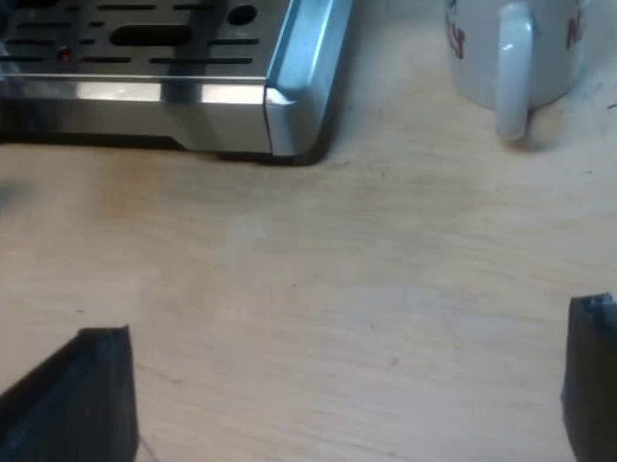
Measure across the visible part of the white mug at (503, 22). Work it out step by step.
True size ≈ 7.4 cm
Edge pixels: (445, 22), (584, 22)
Size in pixels = 584 − 445 = 139 px
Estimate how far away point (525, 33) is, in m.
0.360
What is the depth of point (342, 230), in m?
0.412
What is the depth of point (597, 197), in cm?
39.4
